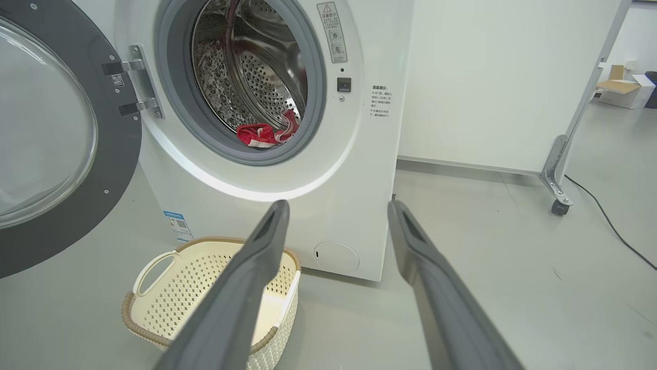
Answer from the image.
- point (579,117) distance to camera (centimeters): 77.1
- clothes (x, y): (262,135)
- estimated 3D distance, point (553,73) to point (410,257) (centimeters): 98.1
